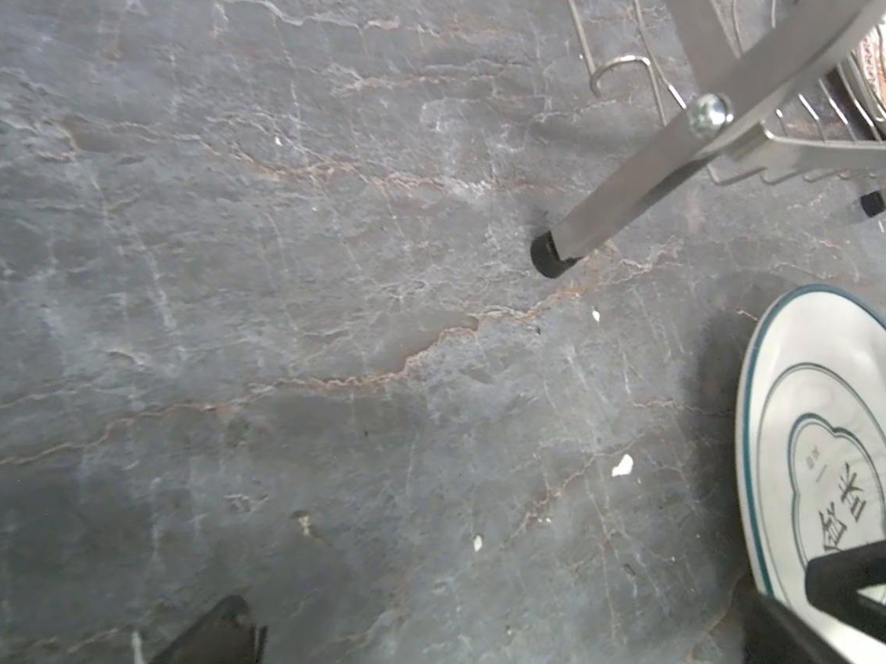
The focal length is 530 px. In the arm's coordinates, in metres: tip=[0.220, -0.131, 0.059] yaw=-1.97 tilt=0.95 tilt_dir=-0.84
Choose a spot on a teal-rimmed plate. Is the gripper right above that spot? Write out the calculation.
Teal-rimmed plate: at (838, 411)
Where the gripper would land: (387, 594)
Error right in the picture ≈ 0.237 m
Error up in the picture ≈ 0.069 m
Picture right, in the arm's axes = (cos(yaw), sin(yaw)) = (cos(-1.97), sin(-1.97)) = (-0.389, -0.921)
Picture up, in the arm's axes = (-sin(yaw), cos(yaw)) = (0.921, -0.389)
Move = error right × picture right + error up × picture up = 0.237 × (-0.389, -0.921) + 0.069 × (0.921, -0.389) = (-0.029, -0.245) m
Goal = tip + move = (0.220, -0.131) + (-0.029, -0.245) = (0.191, -0.376) m
Distance to move = √((-0.029)² + (-0.245)²) = 0.247 m
Lined up (within 0.02 m)? 0.247 ≥ 0.02, so no
